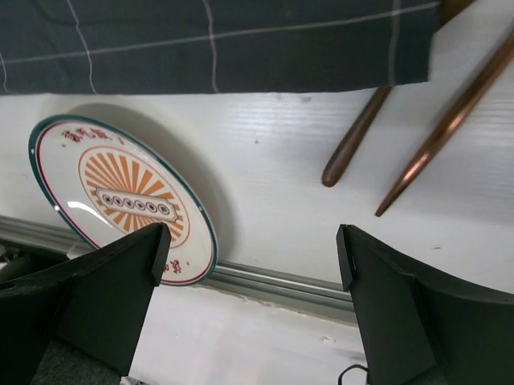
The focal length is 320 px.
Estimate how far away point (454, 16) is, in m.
0.126
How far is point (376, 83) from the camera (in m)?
0.144
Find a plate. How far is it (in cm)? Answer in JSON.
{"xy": [109, 186], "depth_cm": 30.2}
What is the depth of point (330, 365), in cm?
35.0
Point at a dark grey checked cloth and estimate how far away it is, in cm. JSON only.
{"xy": [63, 46], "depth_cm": 21.5}
